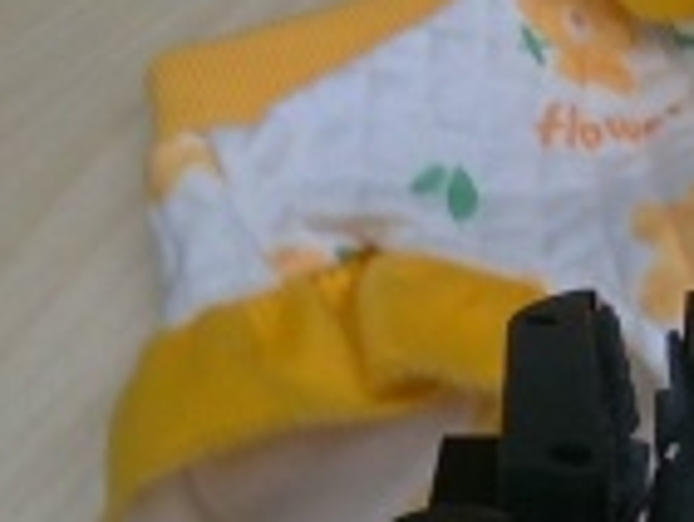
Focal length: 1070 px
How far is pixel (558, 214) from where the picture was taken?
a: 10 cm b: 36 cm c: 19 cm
c: 19 cm
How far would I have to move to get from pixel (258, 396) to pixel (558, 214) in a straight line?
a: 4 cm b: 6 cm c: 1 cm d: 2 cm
b: 6 cm
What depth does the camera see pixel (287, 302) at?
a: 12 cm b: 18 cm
b: 18 cm
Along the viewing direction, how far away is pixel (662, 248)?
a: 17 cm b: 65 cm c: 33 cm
a: 17 cm
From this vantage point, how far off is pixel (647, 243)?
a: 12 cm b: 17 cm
b: 17 cm
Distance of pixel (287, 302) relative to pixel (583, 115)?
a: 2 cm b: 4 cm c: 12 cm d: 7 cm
d: 7 cm
